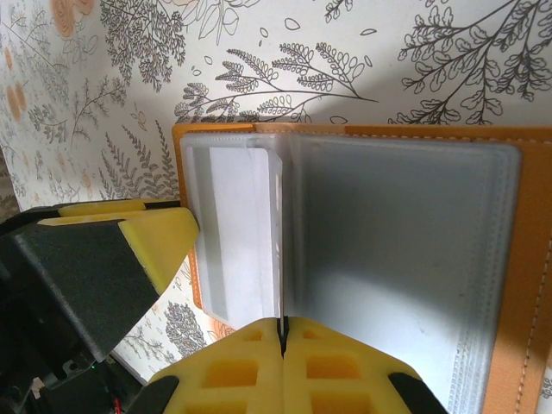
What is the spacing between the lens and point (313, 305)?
0.436 ft

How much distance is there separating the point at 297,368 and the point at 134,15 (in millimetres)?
191

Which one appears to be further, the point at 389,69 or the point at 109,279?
the point at 109,279

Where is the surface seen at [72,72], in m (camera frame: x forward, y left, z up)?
(0.248, 0.153, 0.100)

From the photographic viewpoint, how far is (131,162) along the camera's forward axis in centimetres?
22.1

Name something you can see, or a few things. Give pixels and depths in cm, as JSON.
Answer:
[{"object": "white card", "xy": [241, 233], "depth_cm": 14.8}]

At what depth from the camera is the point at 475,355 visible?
94mm

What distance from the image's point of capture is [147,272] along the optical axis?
0.447ft

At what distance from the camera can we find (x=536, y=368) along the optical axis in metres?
0.08

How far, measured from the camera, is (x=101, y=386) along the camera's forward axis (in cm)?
36.4

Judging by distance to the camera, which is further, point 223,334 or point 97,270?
point 223,334

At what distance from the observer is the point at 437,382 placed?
104 mm

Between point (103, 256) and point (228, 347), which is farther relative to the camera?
point (103, 256)

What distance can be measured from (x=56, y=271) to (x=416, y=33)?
14.1 centimetres

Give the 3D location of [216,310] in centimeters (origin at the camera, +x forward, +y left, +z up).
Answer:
(18.1, 3.4, -5.6)

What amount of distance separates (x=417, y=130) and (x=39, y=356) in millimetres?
157

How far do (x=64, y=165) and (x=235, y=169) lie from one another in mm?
258

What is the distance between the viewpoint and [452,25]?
0.08 meters
